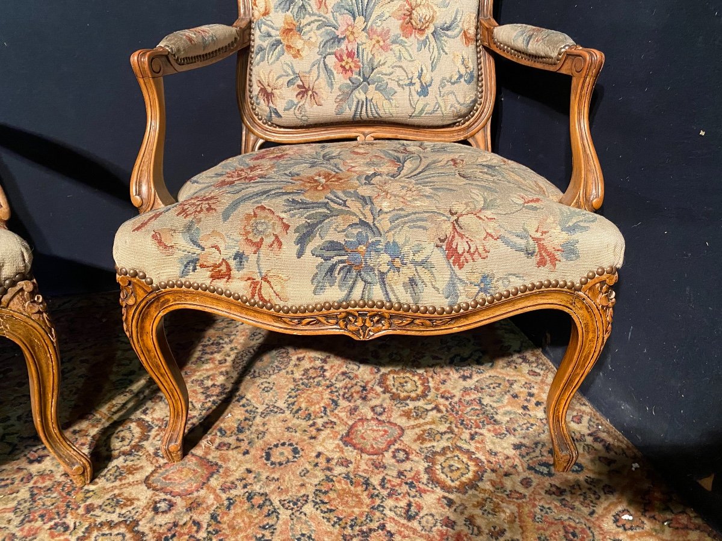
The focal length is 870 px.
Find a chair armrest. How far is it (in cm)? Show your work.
Location: (154, 96)
Endpoints: (130, 199), (201, 26)
Span in pixels = sqrt((201 - 130)^2 + (199 - 26)^2) = 187 px
True span: about 26.3 cm
Distance = focal length * true span / span in pixels = 870 * 26.3 / 187 = 122.4 cm
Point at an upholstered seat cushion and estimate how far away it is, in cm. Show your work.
Location: (369, 228)
Endpoints: (120, 228), (615, 228)
Span in pixels = 615 - 120 = 495 px
True span: about 62.4 cm
Distance = focal length * true span / span in pixels = 870 * 62.4 / 495 = 109.7 cm
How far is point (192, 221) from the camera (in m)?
1.113
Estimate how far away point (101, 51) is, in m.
1.612
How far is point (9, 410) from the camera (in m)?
1.439
